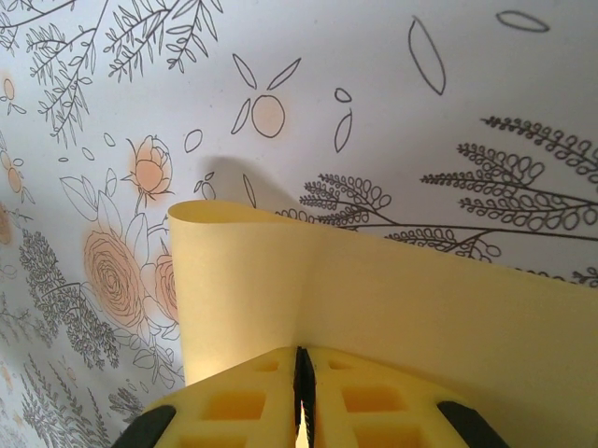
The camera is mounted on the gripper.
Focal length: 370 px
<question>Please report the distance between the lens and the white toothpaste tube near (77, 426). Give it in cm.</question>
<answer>I can't tell, because I don't see any white toothpaste tube.</answer>
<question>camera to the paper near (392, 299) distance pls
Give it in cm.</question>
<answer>Roughly 7.4 cm.</answer>
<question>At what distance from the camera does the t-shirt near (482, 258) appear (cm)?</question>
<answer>I don't see the t-shirt anywhere in the frame.</answer>
